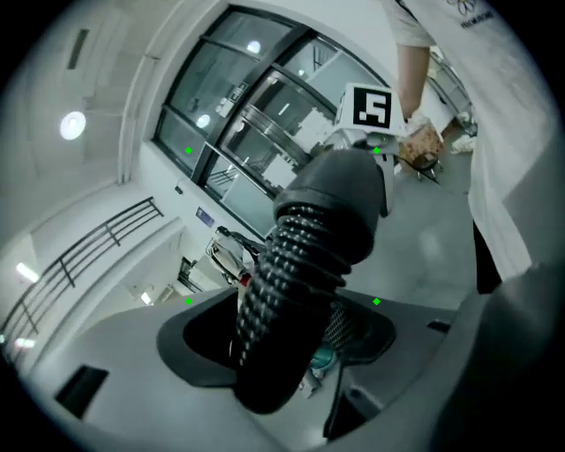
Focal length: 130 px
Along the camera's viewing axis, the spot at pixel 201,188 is 2.7 m out.
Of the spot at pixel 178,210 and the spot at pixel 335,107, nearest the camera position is the spot at pixel 335,107.
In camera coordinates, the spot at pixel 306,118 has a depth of 1.7 m.
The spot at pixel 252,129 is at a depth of 2.0 m.
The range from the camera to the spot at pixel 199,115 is 2.1 m.
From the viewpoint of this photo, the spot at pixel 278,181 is 2.3 m away.
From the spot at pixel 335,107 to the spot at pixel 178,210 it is 3.8 m.
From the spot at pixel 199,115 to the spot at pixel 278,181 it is 2.2 m.
